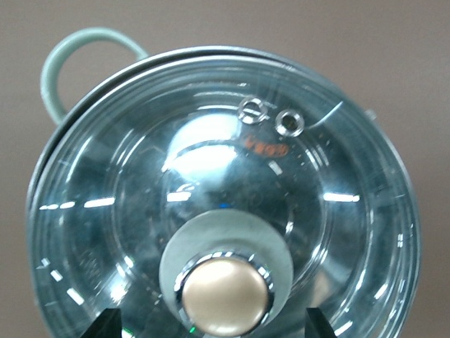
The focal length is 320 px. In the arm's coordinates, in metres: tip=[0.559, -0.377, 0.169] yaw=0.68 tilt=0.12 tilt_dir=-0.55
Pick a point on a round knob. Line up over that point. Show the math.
Round knob: pixel (225, 292)
Where the gripper would land: (213, 315)
Gap right in the picture ≈ 0.005 m
Gap up in the picture ≈ 0.024 m
Picture right, in the arm's axes = (cos(yaw), sin(yaw)) = (cos(0.68), sin(0.68)) = (0.778, 0.629)
Picture up, in the arm's axes = (-sin(yaw), cos(yaw)) = (-0.629, 0.778)
Move = gap right × picture right + gap up × picture up = 0.005 × (0.778, 0.629) + 0.024 × (-0.629, 0.778) = (-0.011, 0.022) m
Goal = tip + move = (0.559, -0.377) + (-0.011, 0.022) = (0.548, -0.355) m
Length of the move = √((-0.011)² + 0.022²) = 0.025 m
Lined up already (within 0.02 m)? 0.025 ≥ 0.02, so no
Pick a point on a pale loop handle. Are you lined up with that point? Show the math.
Pale loop handle: pixel (51, 72)
Where the gripper would land: (213, 315)
Gap right in the picture ≈ -0.096 m
Gap up in the picture ≈ 0.131 m
Picture right, in the arm's axes = (cos(yaw), sin(yaw)) = (cos(0.68), sin(0.68)) = (0.778, 0.629)
Picture up, in the arm's axes = (-sin(yaw), cos(yaw)) = (-0.629, 0.778)
Move = gap right × picture right + gap up × picture up = -0.096 × (0.778, 0.629) + 0.131 × (-0.629, 0.778) = (-0.157, 0.042) m
Goal = tip + move = (0.559, -0.377) + (-0.157, 0.042) = (0.402, -0.335) m
Length of the move = √((-0.157)² + 0.042²) = 0.163 m
Lined up (within 0.02 m)? 0.163 ≥ 0.02, so no
